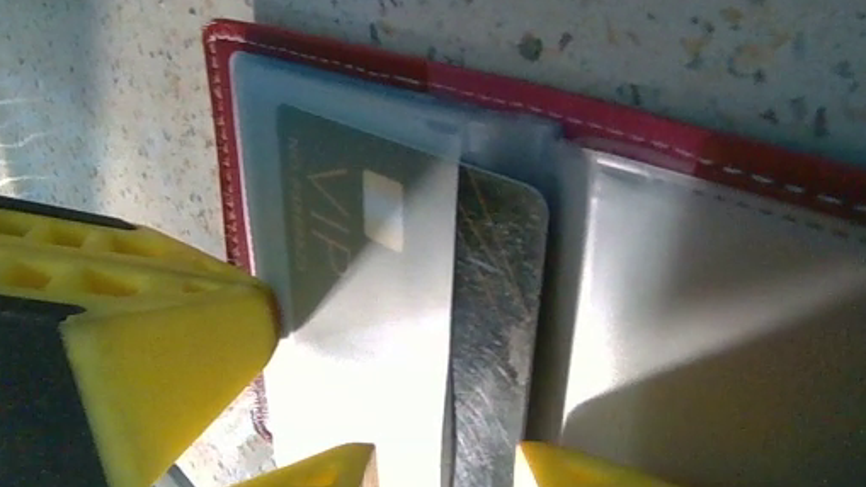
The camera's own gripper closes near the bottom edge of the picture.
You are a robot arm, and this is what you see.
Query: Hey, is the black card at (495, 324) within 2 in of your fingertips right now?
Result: Yep
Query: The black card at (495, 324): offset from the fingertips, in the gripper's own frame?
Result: Right 0.3 in, then up 0.8 in, then forward 0.2 in
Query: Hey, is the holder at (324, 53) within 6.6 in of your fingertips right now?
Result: Yep
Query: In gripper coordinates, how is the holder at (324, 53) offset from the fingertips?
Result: Left 0.8 in, then up 1.9 in, then forward 1.8 in
